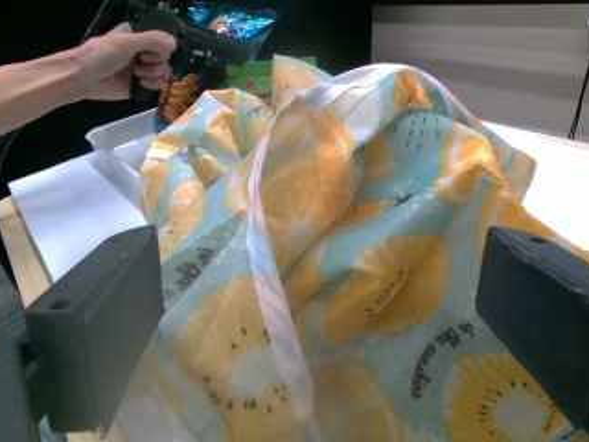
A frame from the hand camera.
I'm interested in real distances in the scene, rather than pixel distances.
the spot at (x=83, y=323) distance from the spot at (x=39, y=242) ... 43.0 cm
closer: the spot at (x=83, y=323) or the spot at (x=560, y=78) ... The spot at (x=83, y=323)
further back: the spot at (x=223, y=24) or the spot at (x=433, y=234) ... The spot at (x=223, y=24)
